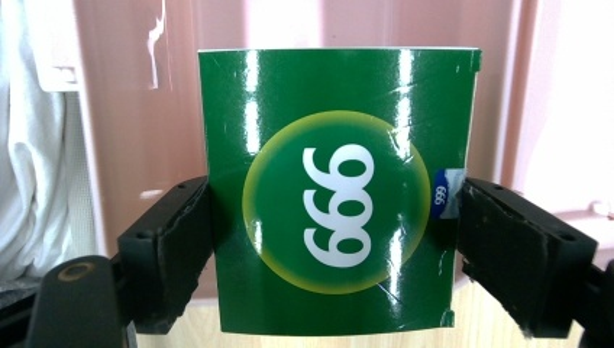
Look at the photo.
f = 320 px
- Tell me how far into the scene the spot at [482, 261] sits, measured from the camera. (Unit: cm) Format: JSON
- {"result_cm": 8.1}
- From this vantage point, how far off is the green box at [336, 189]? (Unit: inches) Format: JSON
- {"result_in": 3.4}
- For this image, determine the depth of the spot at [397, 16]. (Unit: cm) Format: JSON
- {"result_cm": 22.5}
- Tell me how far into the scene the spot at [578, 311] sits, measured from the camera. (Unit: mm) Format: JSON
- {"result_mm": 62}
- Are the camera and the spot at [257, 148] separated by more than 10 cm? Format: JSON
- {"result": false}
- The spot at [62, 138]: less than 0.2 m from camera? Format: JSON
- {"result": false}
